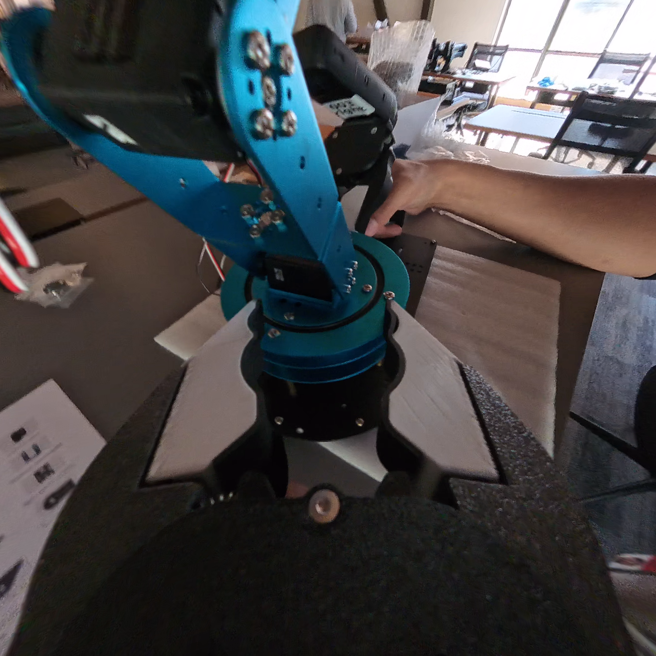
Based on this photo, what's the distance between the point at (4,578) and the point at (572,68), in cm? Digits only. 686.0
So how far away from us is the point at (4,578) in this picture, in cm? Digits only. 14.6
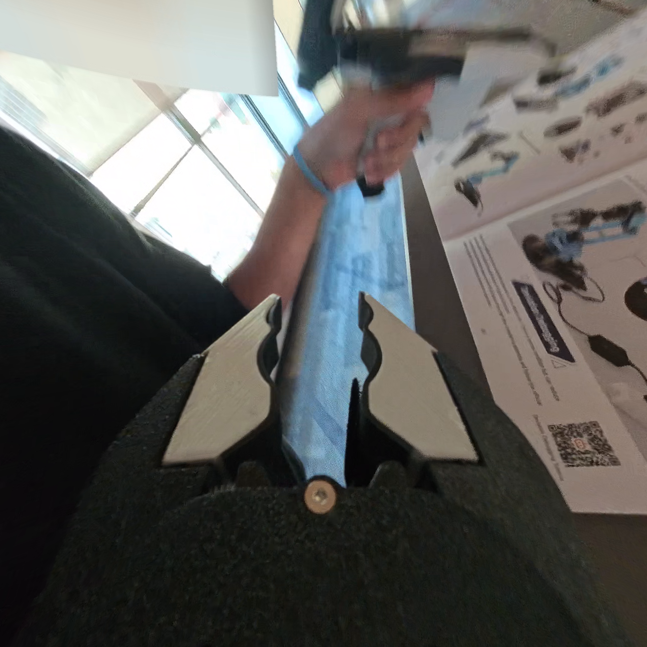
Based on this photo, what's the distance between the point at (553,422) and the point at (154,375), in cm? Digits only. 29.2
So how far away from us is the point at (591,78) in this picture, in cm? Digits only. 26.0
